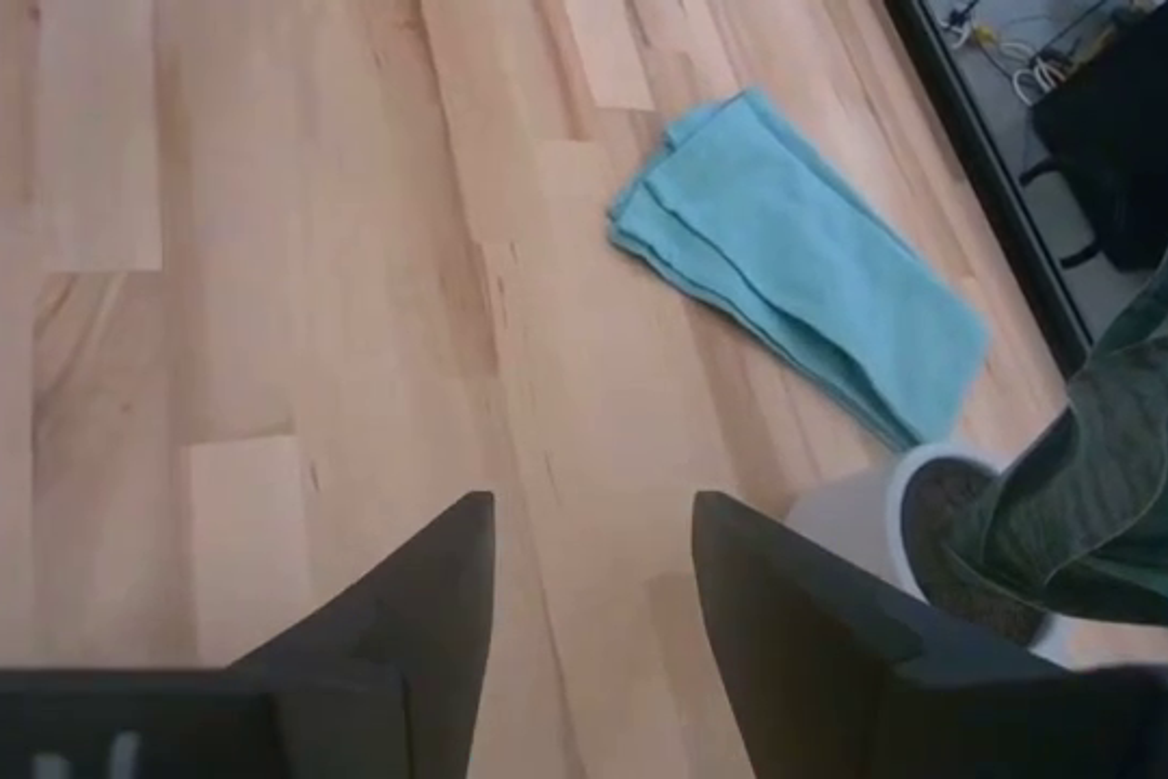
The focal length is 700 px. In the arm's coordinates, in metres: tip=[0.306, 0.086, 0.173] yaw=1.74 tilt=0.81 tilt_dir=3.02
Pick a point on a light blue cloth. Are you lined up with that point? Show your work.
Light blue cloth: pixel (742, 217)
Going straight down, the gripper lands at: (428, 621)
Error right in the image ≈ 0.165 m
Error up in the image ≈ 0.225 m
Image right, in the arm's axes = (cos(yaw), sin(yaw)) = (cos(1.74), sin(1.74)) = (-0.168, 0.986)
Image up, in the arm's axes = (-sin(yaw), cos(yaw)) = (-0.986, -0.168)
Move = error right × image right + error up × image up = 0.165 × (-0.168, 0.986) + 0.225 × (-0.986, -0.168) = (-0.250, 0.125) m
Target = tip + move = (0.306, 0.086) + (-0.250, 0.125) = (0.056, 0.211) m
Distance to move = √((-0.250)² + 0.125²) = 0.280 m
Lined up (within 0.02 m)? 0.280 ≥ 0.02, so no
